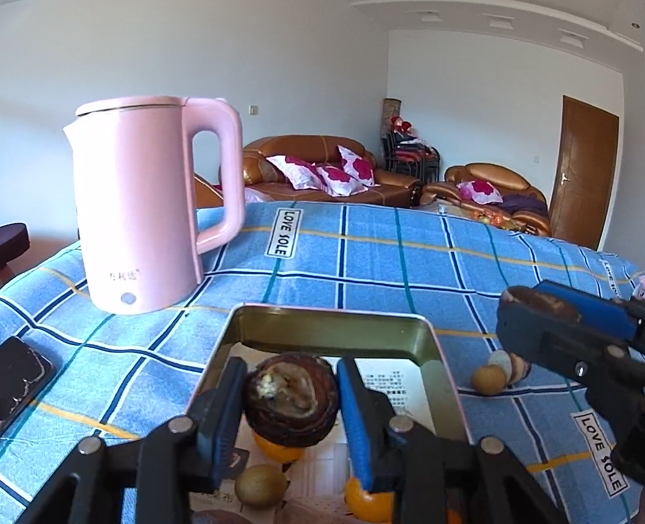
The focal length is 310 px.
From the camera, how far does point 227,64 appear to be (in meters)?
2.150

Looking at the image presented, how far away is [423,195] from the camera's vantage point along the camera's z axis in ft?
10.944

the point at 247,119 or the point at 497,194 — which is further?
the point at 497,194

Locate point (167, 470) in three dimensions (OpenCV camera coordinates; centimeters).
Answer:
(-3.4, 4.7, 5.2)

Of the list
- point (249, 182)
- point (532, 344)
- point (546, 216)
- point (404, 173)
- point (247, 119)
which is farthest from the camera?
point (404, 173)

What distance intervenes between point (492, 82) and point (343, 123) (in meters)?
2.229

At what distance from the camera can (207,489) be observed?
5.8 cm

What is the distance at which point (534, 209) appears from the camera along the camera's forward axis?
9.582 ft

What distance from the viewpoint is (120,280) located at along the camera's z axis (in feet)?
0.846

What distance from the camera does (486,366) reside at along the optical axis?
21.6cm

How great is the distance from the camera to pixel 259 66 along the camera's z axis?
94.77 inches

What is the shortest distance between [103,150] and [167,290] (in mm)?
158

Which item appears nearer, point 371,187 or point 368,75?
point 371,187

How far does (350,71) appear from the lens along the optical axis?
340.0cm

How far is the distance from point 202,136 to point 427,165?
2.849 m

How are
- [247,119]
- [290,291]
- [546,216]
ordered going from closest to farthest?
[290,291] < [247,119] < [546,216]

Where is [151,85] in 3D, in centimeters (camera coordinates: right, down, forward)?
(-118.6, -132.1, 172.6)

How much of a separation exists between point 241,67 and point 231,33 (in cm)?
35.4

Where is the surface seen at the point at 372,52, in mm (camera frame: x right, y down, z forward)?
(774, -2966, 3629)

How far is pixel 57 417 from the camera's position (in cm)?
13.9

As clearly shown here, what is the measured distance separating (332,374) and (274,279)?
0.815 feet

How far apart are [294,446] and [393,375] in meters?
0.147

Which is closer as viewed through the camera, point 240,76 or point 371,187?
point 240,76
